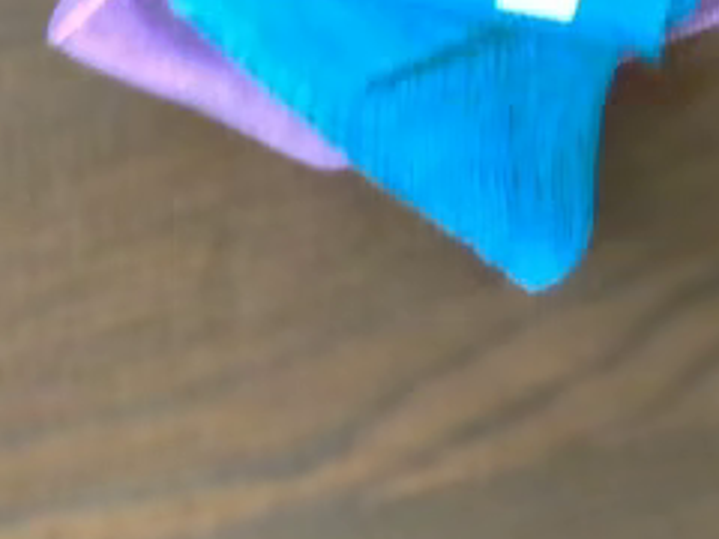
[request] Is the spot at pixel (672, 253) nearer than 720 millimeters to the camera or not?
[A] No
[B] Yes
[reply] B
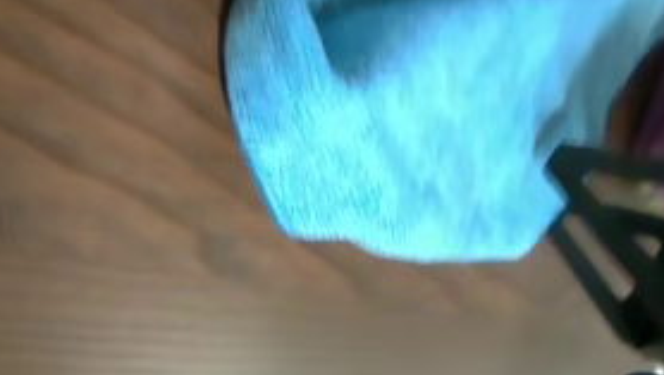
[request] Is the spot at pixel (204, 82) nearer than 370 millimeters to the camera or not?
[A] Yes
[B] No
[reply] A
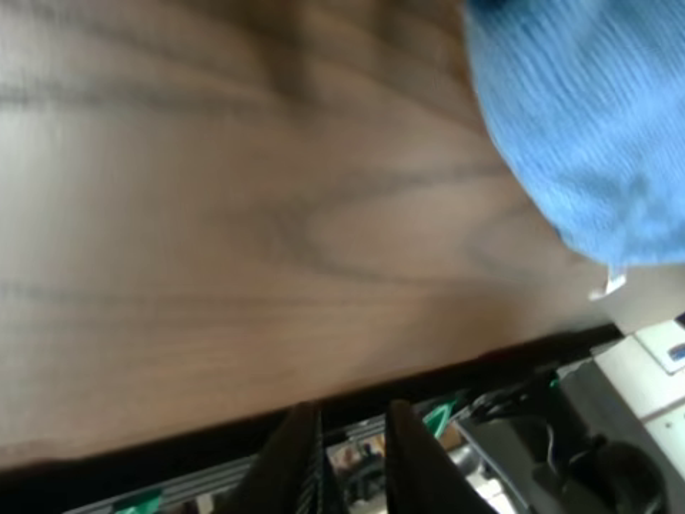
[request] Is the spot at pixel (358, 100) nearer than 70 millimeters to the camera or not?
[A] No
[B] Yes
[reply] A
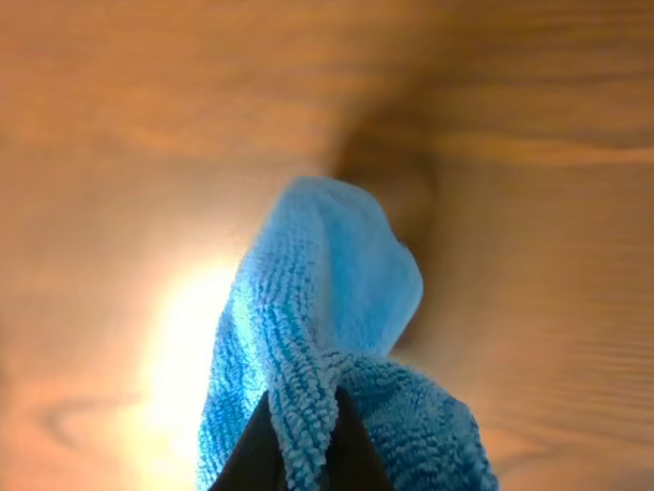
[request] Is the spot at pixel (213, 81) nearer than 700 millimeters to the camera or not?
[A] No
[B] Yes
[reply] B
